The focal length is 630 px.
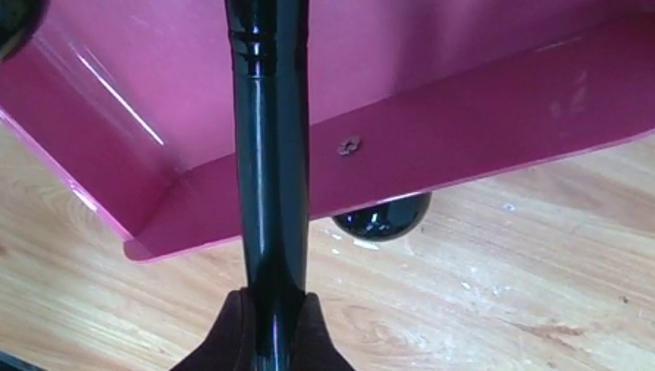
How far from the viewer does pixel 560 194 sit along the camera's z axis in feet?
0.627

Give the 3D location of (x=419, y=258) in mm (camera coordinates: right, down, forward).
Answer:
(33, 26, 226)

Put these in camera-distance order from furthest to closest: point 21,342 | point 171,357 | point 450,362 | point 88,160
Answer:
point 21,342, point 171,357, point 450,362, point 88,160

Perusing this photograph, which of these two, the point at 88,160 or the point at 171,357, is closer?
the point at 88,160

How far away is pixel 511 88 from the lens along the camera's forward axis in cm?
16.2

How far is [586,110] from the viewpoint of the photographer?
0.142m

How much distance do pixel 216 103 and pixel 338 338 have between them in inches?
4.72

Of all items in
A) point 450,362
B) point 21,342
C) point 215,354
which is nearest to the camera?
point 215,354

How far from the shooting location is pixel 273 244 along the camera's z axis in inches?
4.81

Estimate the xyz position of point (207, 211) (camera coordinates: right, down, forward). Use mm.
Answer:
(-40, 9, 207)

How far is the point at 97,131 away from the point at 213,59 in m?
0.050

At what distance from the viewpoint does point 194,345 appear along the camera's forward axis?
0.311 m

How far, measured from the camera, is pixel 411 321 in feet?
0.819

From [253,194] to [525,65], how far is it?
8.6 cm

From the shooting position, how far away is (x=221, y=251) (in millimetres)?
258

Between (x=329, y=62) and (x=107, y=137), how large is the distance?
0.275 ft

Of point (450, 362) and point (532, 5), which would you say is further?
point (450, 362)

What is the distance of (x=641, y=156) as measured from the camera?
17.6 cm

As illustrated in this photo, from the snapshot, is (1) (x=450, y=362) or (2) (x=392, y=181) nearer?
(2) (x=392, y=181)

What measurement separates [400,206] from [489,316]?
0.267 feet

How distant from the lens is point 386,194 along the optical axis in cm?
16.3

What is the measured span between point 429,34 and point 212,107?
0.076 metres

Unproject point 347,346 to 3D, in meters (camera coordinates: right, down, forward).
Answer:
(0.008, 0.071, 0.273)
